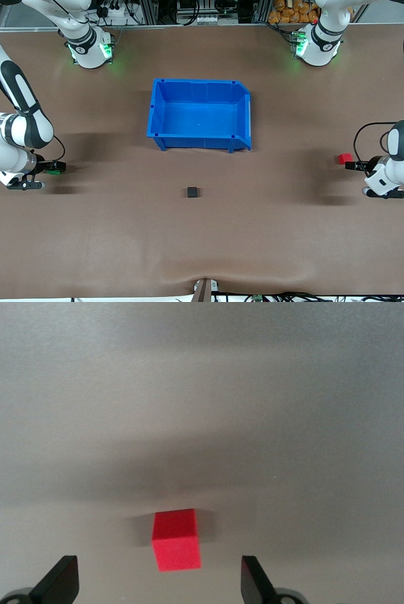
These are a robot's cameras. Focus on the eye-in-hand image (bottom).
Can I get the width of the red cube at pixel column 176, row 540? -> 3.5 centimetres.
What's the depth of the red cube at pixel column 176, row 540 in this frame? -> 20.3 centimetres.
